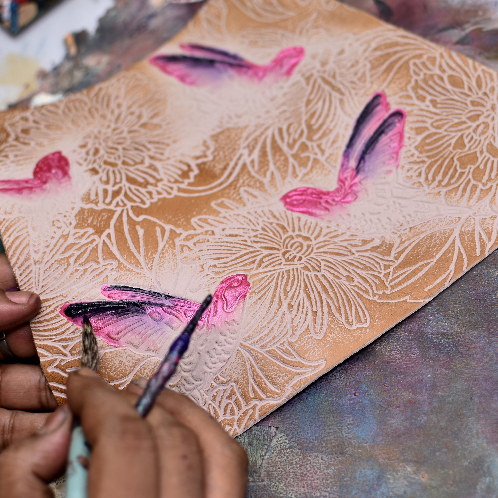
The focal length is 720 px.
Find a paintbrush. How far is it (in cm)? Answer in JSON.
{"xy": [169, 363], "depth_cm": 25.2}
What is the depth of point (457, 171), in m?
0.33
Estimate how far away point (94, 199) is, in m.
0.33
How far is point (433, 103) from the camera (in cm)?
34.6
